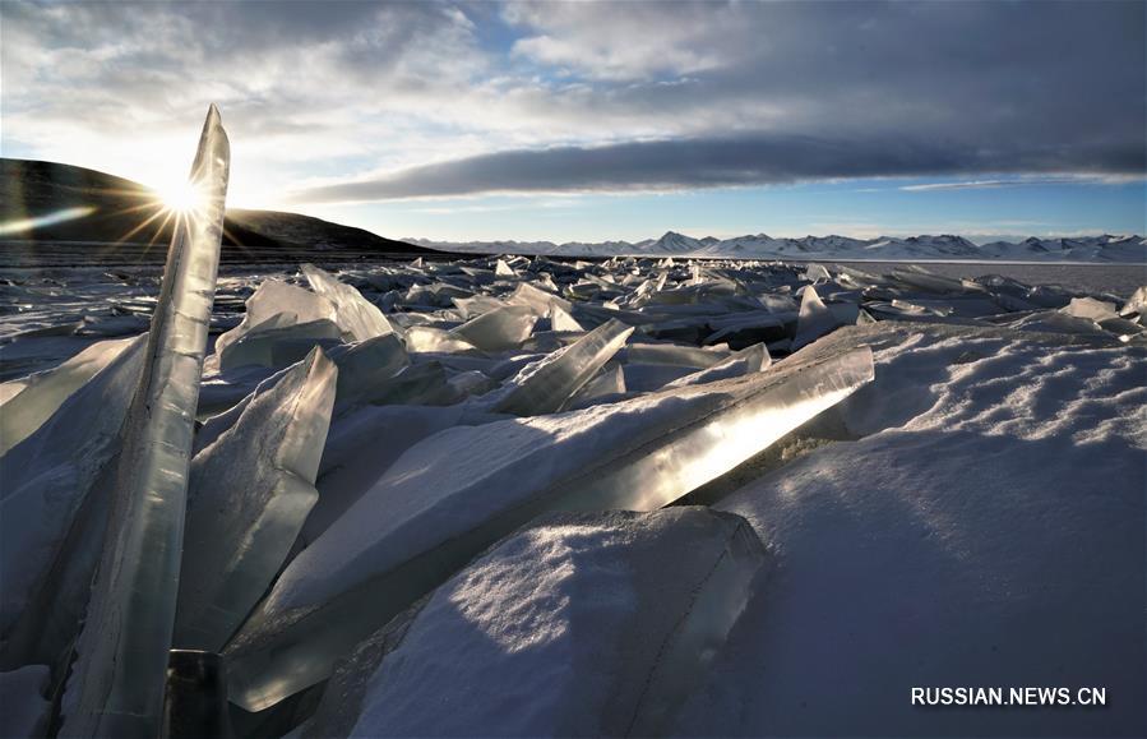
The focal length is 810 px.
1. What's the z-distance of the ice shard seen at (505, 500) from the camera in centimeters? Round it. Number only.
148
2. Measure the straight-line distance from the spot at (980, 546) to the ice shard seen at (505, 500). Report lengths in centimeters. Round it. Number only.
78
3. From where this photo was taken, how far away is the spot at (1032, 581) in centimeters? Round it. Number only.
110
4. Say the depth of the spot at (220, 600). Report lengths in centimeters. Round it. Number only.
138
